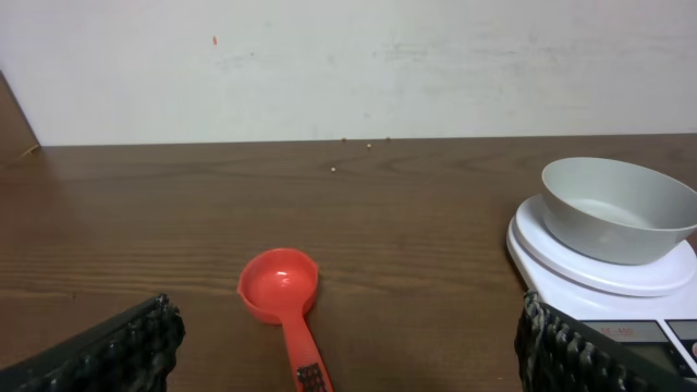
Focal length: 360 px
If the arm reached for the image centre instead of the pale blue-grey bowl at column 616, row 207, which way would it be off from the pale blue-grey bowl at column 616, row 207, right or left? left
Would tapping the pale blue-grey bowl at column 616, row 207 from the left move it closer to the middle of the image? no
